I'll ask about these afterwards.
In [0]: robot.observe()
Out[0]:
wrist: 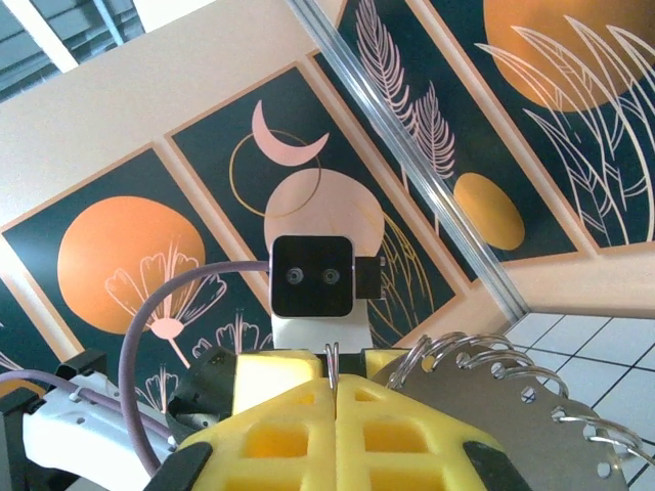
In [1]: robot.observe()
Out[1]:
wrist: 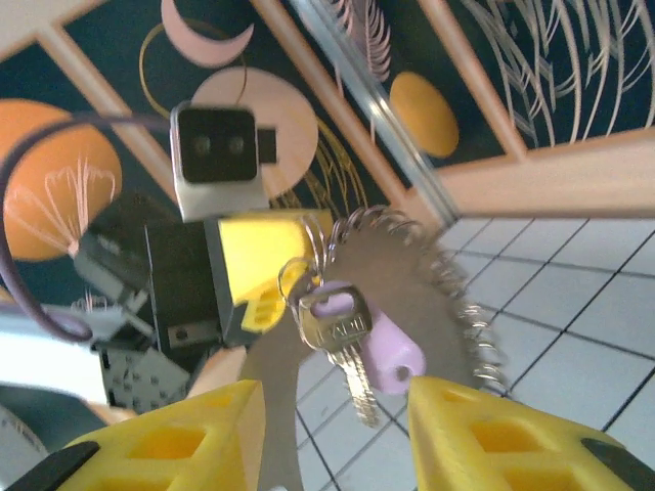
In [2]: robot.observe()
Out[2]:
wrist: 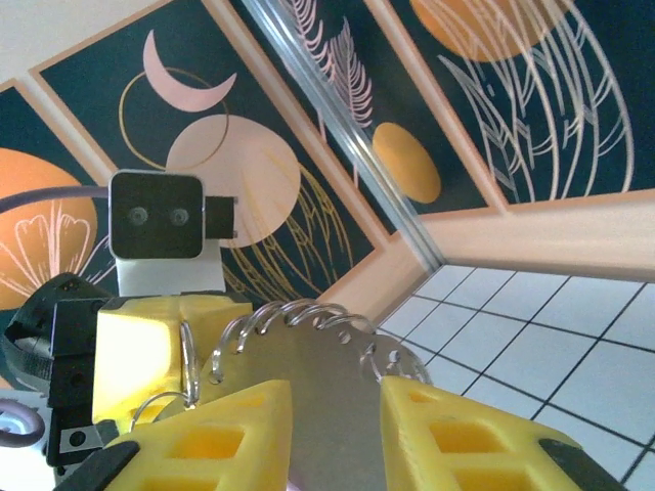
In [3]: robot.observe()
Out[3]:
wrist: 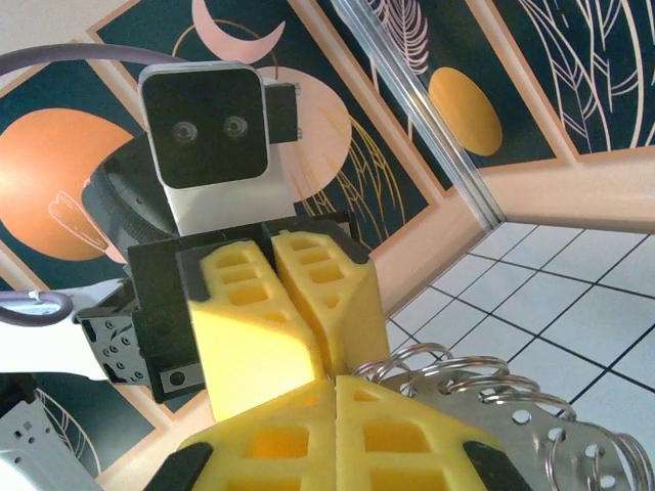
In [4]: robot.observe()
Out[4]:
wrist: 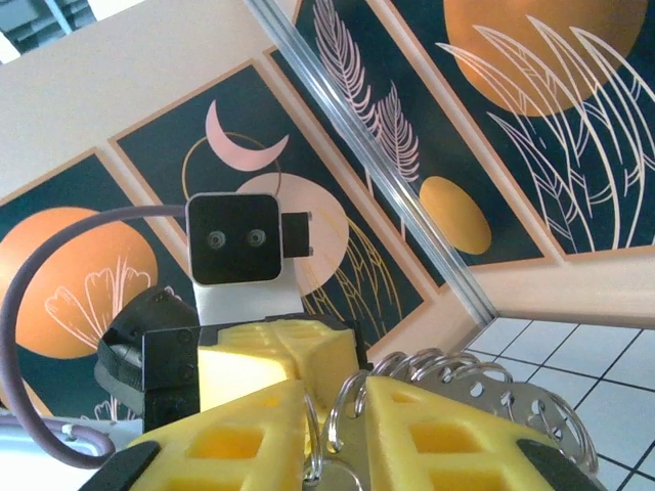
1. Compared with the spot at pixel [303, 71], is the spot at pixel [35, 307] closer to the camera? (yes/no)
yes
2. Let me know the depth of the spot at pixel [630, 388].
469 millimetres
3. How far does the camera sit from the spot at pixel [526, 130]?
527 millimetres
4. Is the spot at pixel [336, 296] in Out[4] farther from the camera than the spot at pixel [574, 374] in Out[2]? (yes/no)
yes
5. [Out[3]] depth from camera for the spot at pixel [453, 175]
822 millimetres
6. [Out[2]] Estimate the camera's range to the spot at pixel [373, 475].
122 millimetres
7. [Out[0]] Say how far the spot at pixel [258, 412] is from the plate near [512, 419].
88 millimetres
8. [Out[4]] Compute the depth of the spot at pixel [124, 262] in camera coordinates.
720 millimetres
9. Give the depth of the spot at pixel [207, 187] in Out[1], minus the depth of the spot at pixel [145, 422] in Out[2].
94 millimetres
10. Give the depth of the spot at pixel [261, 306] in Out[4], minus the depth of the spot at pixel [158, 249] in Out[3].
47 millimetres
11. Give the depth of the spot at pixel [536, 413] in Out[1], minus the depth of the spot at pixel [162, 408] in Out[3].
-701 millimetres
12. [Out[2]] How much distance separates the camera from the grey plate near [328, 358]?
131 millimetres
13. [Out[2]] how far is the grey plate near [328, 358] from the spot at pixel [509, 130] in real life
503 millimetres
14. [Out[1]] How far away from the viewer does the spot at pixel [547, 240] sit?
602 millimetres
